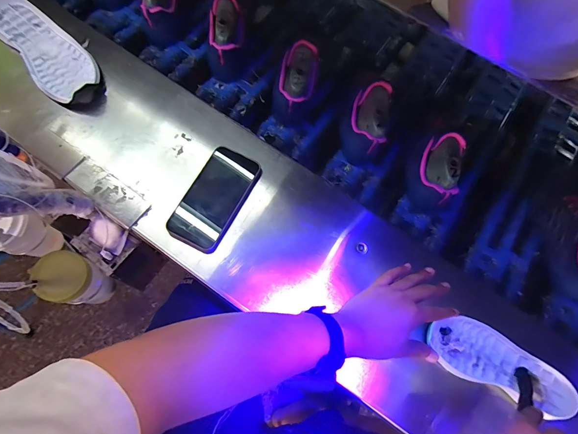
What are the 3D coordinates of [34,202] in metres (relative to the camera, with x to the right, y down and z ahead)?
(-0.313, -0.017, 0.387)

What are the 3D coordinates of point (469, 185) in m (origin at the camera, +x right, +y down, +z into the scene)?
(0.337, -0.057, 0.613)

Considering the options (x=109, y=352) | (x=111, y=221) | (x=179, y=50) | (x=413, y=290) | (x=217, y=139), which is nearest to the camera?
(x=109, y=352)

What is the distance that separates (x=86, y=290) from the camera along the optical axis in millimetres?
493

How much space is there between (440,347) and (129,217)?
483mm

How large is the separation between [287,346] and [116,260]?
0.354 m

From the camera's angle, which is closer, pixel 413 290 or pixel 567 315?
pixel 413 290

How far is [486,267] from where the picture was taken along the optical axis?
545 mm

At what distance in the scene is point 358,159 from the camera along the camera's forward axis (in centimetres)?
59.3

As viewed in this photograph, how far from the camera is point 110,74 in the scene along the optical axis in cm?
58.6

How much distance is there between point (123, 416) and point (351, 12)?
0.800 m

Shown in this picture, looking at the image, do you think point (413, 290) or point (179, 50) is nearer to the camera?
point (413, 290)

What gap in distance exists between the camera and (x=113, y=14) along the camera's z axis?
0.683 meters

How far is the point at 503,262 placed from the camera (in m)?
0.552

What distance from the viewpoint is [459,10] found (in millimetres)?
524

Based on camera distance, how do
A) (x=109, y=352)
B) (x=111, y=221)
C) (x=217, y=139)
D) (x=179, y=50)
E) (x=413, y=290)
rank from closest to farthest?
(x=109, y=352)
(x=413, y=290)
(x=111, y=221)
(x=217, y=139)
(x=179, y=50)

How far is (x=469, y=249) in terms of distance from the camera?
557 millimetres

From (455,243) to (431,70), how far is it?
0.382 meters

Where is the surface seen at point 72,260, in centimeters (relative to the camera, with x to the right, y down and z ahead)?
(-33.7, 6.9, 48.6)

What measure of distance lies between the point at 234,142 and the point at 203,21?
13.10 inches

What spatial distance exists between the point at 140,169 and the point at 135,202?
6.1cm

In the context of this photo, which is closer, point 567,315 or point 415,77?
point 567,315

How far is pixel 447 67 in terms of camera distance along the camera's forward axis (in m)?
0.711
